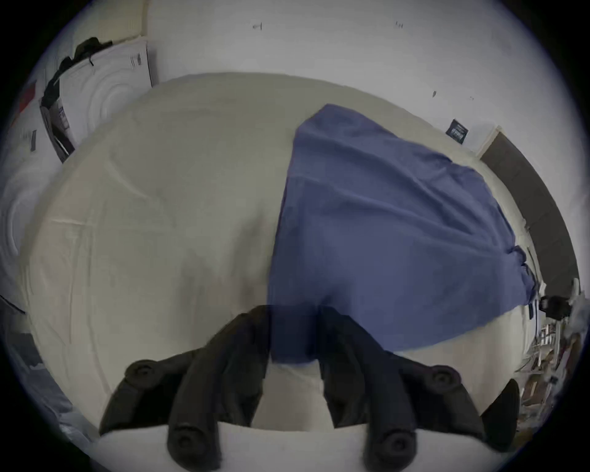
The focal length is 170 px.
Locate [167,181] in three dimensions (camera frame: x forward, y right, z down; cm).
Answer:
(15.7, -14.4, -6.3)

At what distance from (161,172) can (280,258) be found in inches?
7.14

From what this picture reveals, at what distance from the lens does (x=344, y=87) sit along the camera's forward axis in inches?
24.20

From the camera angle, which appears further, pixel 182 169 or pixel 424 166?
pixel 424 166

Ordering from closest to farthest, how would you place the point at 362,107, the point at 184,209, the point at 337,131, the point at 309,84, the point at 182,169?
1. the point at 184,209
2. the point at 182,169
3. the point at 337,131
4. the point at 362,107
5. the point at 309,84

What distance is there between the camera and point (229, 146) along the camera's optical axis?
0.198m

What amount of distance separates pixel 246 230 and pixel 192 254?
49 millimetres

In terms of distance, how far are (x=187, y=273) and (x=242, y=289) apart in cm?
4.5

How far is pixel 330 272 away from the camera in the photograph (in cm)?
14.8

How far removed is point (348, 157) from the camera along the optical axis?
21.1 cm

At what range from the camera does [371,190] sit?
20.3 centimetres

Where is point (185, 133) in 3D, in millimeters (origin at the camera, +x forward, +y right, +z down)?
(211, -175, -166)

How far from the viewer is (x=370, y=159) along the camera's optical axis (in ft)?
0.703

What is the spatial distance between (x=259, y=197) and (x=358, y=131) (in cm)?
21.6

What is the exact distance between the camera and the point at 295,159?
19.7 centimetres

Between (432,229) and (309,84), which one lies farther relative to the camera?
(309,84)

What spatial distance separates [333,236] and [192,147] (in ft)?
0.708

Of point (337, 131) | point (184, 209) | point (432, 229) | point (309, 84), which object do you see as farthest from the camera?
point (309, 84)

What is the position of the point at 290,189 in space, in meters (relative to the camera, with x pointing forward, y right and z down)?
(0.173, -0.005, -0.048)

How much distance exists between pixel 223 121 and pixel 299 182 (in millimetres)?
193

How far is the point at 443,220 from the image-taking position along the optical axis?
20.3 centimetres

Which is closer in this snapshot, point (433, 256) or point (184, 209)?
point (184, 209)

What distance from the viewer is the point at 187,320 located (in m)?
0.098
